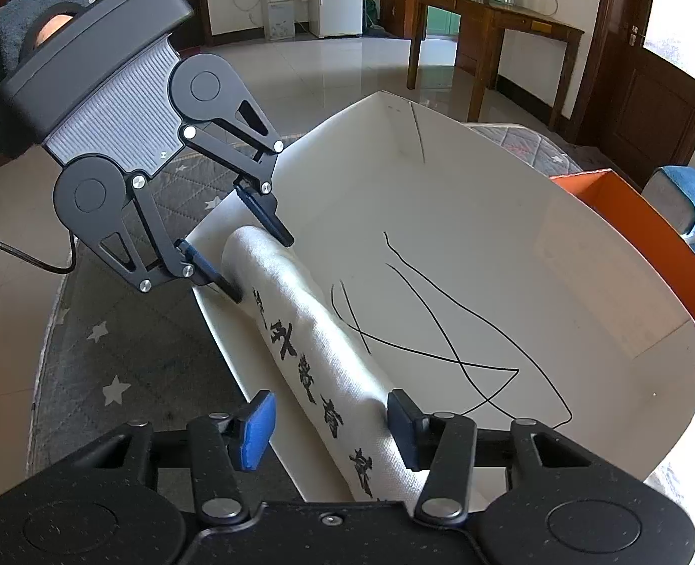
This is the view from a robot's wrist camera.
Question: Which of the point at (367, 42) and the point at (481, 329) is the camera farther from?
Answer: The point at (367, 42)

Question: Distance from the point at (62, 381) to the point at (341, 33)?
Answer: Approximately 163.6 inches

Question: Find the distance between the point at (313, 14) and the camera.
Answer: Approximately 126.8 inches

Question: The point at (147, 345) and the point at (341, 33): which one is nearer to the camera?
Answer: The point at (147, 345)

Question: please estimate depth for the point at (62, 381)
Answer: Approximately 8.4 inches

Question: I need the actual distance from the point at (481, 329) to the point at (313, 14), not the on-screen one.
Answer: Approximately 163.7 inches

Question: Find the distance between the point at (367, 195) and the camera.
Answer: Approximately 11.3 inches

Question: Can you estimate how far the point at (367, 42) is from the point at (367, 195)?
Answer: Approximately 148.2 inches

